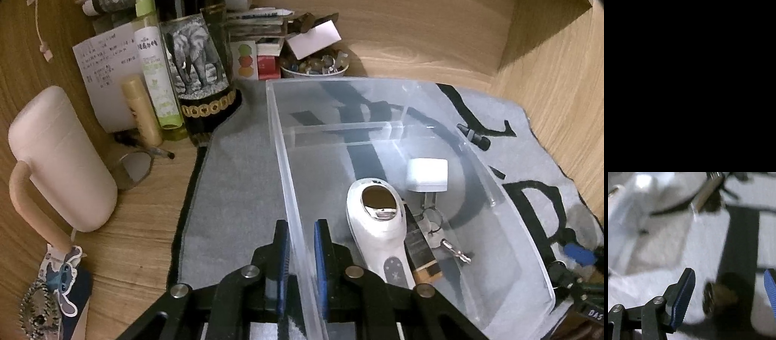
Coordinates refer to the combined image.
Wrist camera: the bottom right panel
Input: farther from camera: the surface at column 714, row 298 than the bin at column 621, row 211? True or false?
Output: false
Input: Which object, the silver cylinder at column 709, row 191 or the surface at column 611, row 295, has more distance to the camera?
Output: the silver cylinder at column 709, row 191
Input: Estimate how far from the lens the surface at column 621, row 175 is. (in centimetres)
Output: 30.7 centimetres
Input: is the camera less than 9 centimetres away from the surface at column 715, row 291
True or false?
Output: false
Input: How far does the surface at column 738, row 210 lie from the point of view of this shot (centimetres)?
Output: 19.8 centimetres
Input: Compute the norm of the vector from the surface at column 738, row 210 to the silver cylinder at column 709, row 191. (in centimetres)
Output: 6.0 centimetres
